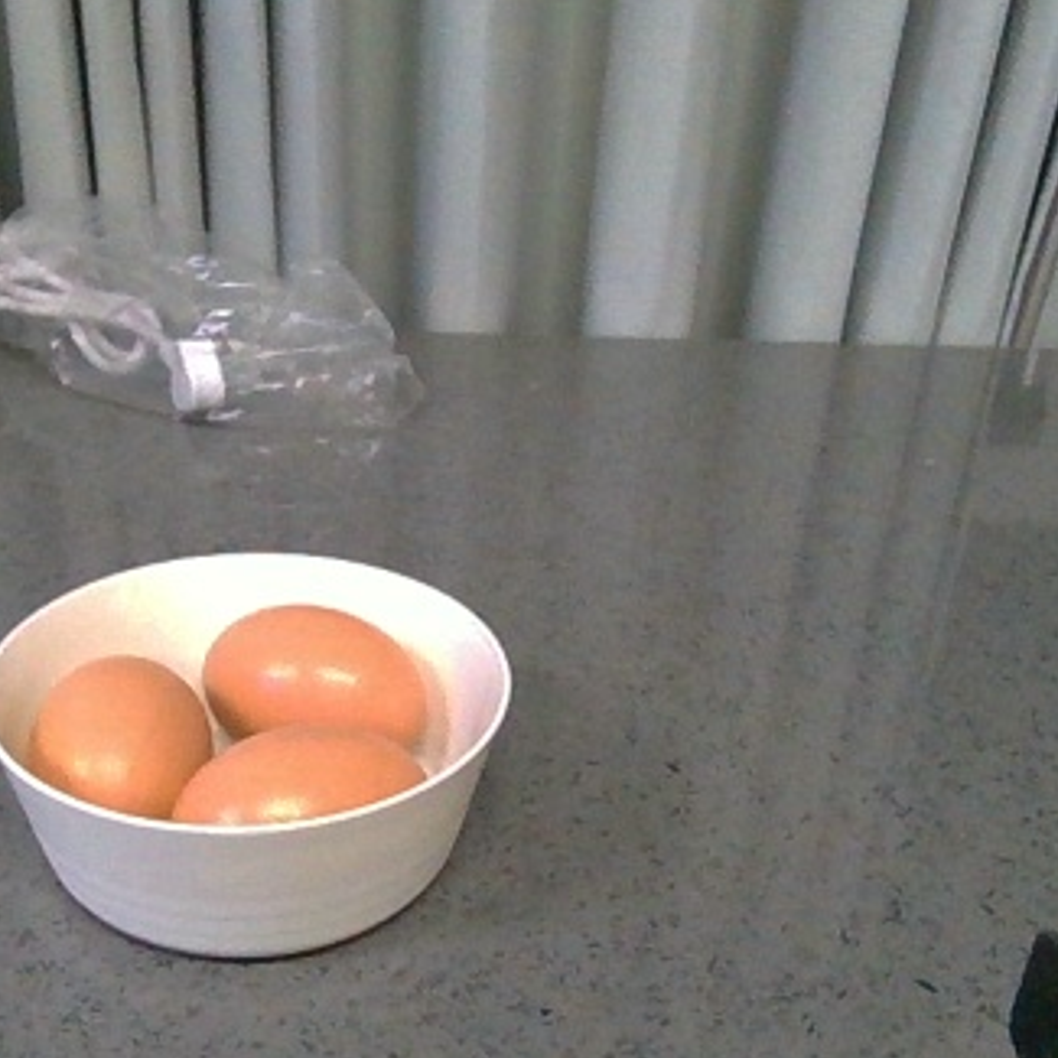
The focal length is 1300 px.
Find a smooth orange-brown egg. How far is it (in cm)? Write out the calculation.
Pixel: (291, 773)
Opposite edges: (191, 781), (415, 764)
Size in pixels = sqrt((415 - 191)**2 + (781 - 764)**2) = 225 px
Physical size ~ 4.7 cm
Distance = focal length * physical size / size in pixels = 1300 * 4.7 / 225 = 27.2 cm
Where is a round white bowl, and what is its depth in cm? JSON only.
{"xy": [307, 887], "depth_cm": 25.8}
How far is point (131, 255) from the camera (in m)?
0.611
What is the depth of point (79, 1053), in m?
0.256
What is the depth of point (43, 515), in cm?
48.5
